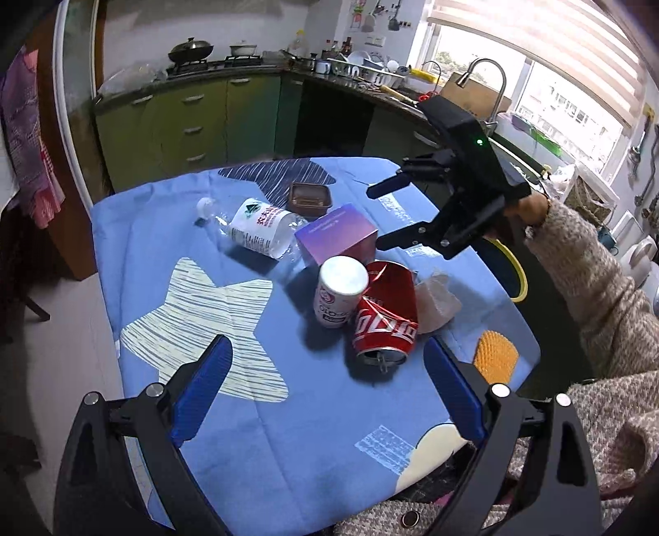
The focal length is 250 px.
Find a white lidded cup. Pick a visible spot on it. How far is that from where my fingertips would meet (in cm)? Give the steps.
Where the fingertips would meet: at (326, 335), depth ≈ 13.1 cm
White lidded cup: at (340, 291), depth ≈ 22.7 cm
Ahead = object depth - fingertip depth = 22.7 - 13.1 = 9.6 cm
Right of the fingertips ≈ 1.3 cm
Down from the fingertips ≈ -1.5 cm
Straight-line distance = √(ahead² + right² + down²) = √(9.6² + 1.3² + (-1.5)²) = 9.8 cm
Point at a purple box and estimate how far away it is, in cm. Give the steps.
Position in the image: (336, 239)
Edges: (295, 235), (377, 233)
Size in pixels = √((377 - 295)² + (235 - 233)²) = 82 px
Physical size ≈ 9.0 cm
Depth = focal length · physical size / size in pixels = 250 · 9.0 / 82 = 27.4 cm
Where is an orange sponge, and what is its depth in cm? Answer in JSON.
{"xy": [494, 357], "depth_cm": 26.8}
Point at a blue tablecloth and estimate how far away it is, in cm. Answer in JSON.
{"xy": [288, 433], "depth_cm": 20.9}
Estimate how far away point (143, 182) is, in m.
1.317
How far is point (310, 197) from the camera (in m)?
0.435
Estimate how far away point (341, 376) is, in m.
0.258
